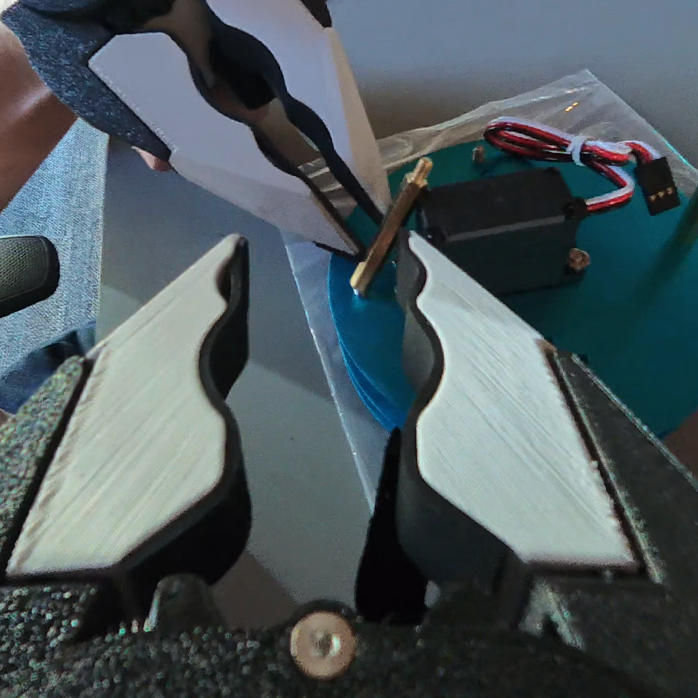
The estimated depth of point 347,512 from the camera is 187mm.
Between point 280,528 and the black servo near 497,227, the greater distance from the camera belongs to point 280,528.
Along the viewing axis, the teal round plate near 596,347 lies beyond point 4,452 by 80mm.
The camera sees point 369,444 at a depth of 196mm.
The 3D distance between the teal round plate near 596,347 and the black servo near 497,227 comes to 46mm.
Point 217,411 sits 82mm from the camera.
